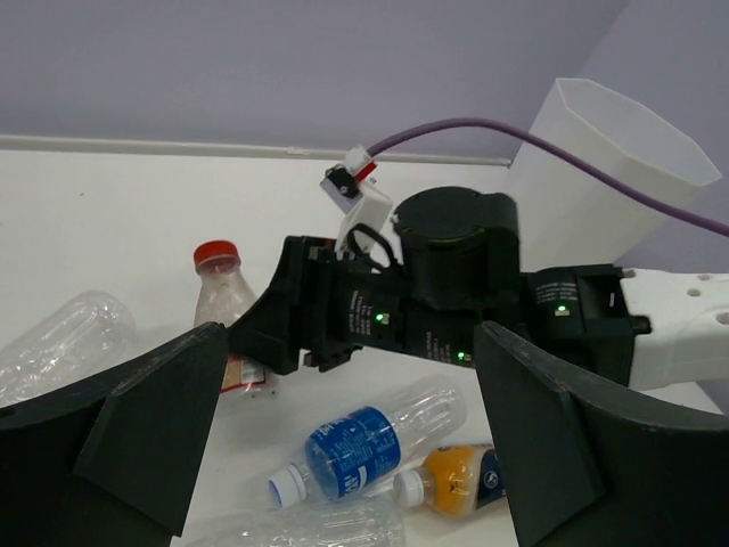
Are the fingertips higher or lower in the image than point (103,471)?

higher

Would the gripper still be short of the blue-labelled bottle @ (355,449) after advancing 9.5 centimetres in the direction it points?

no

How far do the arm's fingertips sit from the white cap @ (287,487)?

roughly 27.5 centimetres

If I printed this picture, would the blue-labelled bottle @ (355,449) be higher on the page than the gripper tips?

no

